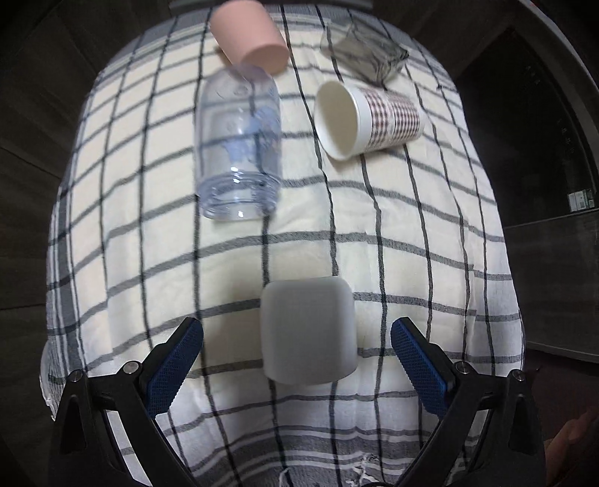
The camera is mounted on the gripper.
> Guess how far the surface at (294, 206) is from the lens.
approx. 19.5 cm
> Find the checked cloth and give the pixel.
(411, 239)
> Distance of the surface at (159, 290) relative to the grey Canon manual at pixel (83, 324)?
I can't see the grey Canon manual here.
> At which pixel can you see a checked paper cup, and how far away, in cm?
(369, 118), 14.5 cm
